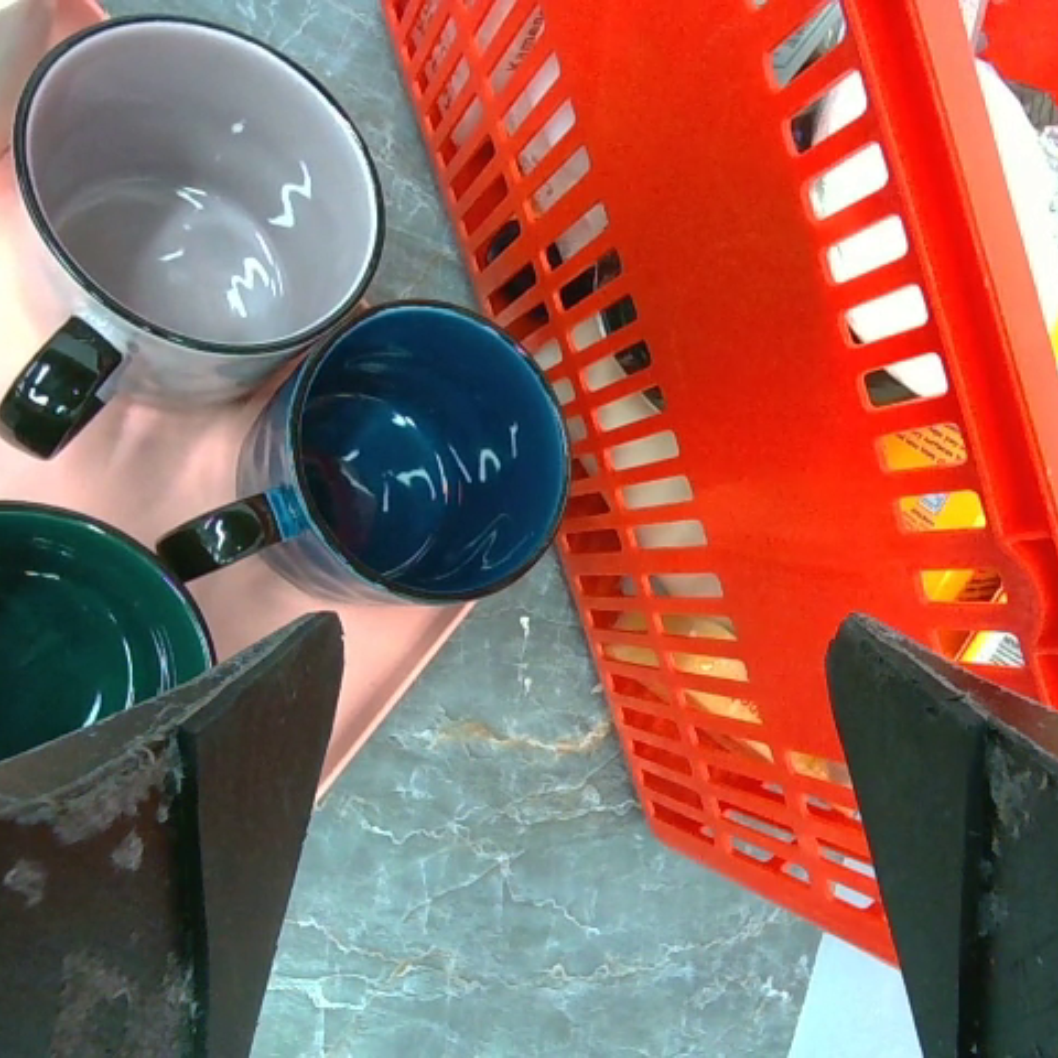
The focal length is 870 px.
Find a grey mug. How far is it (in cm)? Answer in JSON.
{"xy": [203, 192], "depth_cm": 28.2}
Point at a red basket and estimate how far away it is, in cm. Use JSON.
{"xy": [624, 166], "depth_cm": 25.0}
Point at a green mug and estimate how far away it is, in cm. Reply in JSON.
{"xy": [40, 622], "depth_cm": 25.0}
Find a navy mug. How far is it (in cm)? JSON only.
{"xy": [404, 468], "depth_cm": 32.7}
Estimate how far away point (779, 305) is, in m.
0.219
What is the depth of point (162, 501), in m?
0.284
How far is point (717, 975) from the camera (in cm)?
39.9
